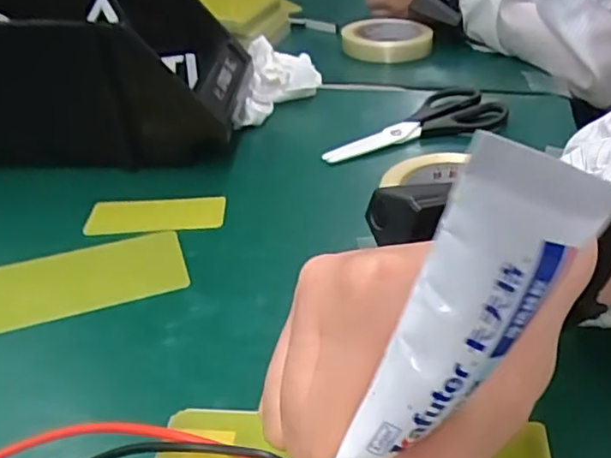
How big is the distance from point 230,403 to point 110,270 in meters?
0.147

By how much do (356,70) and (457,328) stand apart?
0.622m

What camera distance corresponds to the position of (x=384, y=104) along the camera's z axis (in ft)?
2.090

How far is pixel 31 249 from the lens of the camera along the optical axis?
0.467 meters

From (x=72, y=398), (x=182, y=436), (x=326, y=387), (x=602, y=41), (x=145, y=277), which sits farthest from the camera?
(x=602, y=41)

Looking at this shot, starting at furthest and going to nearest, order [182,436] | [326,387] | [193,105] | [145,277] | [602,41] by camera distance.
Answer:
[602,41]
[193,105]
[145,277]
[182,436]
[326,387]

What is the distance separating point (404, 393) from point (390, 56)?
0.643m

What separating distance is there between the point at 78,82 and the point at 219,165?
0.115 metres

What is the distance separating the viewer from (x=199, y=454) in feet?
0.722

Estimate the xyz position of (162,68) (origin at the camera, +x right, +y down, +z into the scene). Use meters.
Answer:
(-0.101, -0.116, 0.491)

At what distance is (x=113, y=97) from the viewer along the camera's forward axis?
501 millimetres

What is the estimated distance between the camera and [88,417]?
340 mm

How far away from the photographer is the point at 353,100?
0.649 meters

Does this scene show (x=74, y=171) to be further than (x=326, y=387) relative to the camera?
Yes

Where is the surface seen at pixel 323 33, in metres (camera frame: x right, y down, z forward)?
(0.029, -0.253, 0.839)

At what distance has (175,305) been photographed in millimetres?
402

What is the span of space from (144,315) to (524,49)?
1.757ft

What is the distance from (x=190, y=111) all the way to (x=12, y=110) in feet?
0.414

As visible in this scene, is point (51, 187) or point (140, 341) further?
point (51, 187)

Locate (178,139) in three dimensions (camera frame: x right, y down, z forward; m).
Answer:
(-0.098, -0.070, 0.529)

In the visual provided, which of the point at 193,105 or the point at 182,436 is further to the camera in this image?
the point at 193,105

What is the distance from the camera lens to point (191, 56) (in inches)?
22.57

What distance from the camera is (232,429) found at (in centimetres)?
23.4
